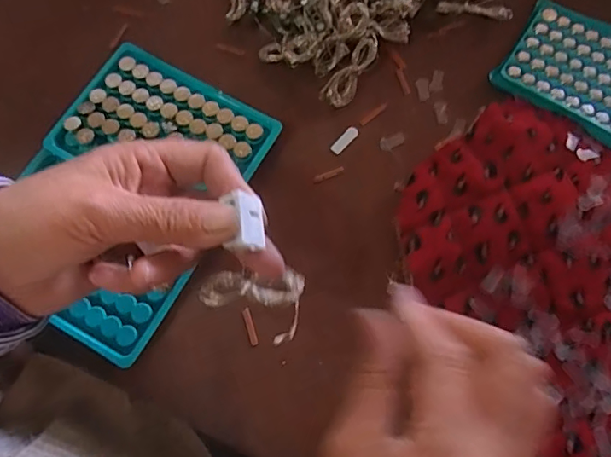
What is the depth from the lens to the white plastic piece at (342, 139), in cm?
35.2
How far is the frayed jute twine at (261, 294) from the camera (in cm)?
25.7
